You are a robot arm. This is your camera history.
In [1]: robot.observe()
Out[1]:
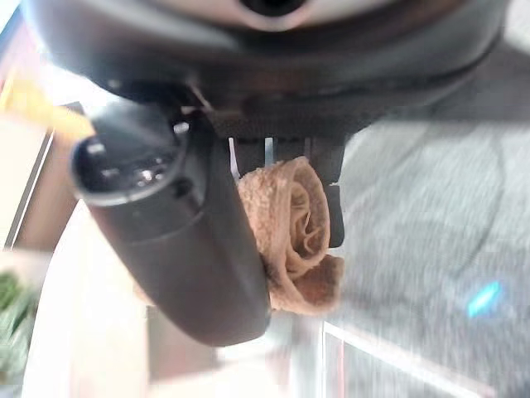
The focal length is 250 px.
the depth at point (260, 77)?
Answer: Its depth is about 53 millimeters.
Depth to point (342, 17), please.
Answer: About 44 millimeters.
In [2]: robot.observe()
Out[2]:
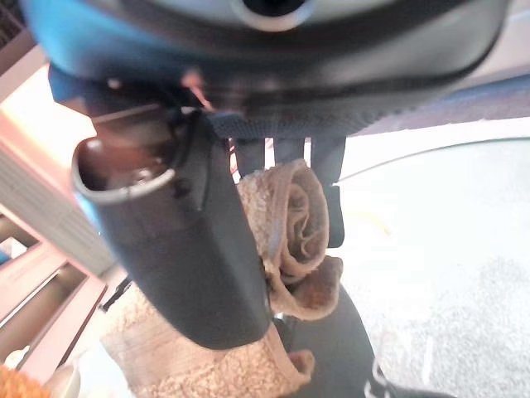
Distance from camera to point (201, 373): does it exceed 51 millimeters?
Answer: yes
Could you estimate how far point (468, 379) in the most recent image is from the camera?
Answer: 359 millimeters from the camera.
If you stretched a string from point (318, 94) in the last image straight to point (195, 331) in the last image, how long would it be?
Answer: Roughly 83 millimeters in a straight line.
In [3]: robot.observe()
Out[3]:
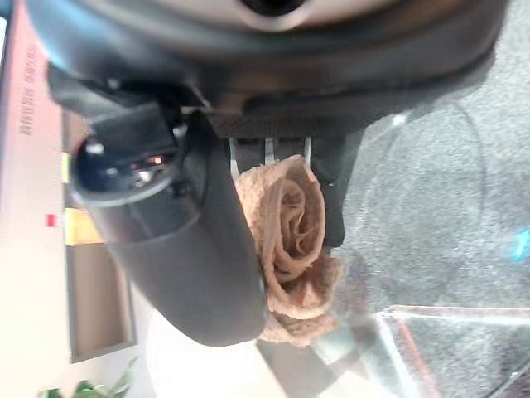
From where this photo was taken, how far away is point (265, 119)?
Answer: 73 millimeters or so.
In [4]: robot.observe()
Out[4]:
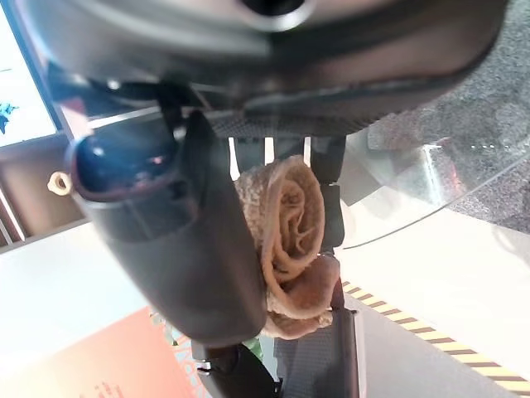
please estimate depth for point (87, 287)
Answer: 1310 millimeters.
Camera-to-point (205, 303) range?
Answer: Depth: 79 millimeters.
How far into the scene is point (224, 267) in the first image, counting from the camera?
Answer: 75 millimeters from the camera.
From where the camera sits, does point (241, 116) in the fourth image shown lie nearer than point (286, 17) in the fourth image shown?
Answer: no
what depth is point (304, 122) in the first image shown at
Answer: Depth: 73 millimeters.
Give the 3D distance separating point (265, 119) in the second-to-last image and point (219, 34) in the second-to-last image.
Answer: ~28 millimeters
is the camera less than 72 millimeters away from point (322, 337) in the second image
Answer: no
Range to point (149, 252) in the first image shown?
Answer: About 65 millimeters from the camera.
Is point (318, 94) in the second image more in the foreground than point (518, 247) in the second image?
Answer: yes
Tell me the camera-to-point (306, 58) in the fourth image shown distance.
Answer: I'd say 53 millimeters.
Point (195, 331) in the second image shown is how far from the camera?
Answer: 87 millimeters.
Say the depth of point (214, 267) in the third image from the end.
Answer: Its depth is about 75 millimeters.
